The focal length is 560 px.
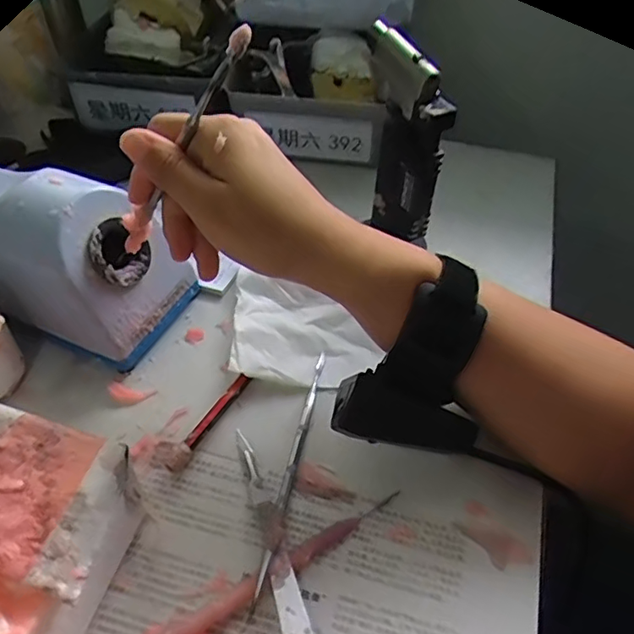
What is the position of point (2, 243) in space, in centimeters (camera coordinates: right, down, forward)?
(-18.4, -4.3, 32.9)

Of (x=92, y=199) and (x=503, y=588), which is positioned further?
(x=92, y=199)

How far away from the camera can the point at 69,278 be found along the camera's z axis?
1.039 ft

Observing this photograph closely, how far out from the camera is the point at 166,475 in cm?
30.7

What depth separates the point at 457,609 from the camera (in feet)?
0.869

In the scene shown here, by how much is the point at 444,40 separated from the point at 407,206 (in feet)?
0.841

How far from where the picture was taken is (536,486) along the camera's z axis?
0.307m

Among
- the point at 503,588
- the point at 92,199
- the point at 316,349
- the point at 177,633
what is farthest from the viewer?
the point at 316,349

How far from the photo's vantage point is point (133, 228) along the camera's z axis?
320mm

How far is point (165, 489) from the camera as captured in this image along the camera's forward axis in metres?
0.302

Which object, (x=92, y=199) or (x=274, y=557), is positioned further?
(x=92, y=199)

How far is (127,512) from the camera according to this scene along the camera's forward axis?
0.875ft

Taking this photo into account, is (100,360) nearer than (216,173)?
No

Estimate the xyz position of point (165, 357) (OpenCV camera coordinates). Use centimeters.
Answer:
(-9.8, 2.7, 36.5)

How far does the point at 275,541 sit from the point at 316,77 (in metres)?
0.413

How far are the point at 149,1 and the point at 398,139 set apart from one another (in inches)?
13.40

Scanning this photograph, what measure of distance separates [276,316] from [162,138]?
0.497 feet

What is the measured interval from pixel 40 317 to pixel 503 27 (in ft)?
1.212

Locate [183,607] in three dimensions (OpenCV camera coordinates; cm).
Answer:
(-6.2, 13.5, 26.2)

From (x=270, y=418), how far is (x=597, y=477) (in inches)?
7.10

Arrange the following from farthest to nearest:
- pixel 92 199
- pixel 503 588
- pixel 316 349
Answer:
pixel 316 349 → pixel 92 199 → pixel 503 588

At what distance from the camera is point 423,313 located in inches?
10.82

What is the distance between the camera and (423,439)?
293 mm
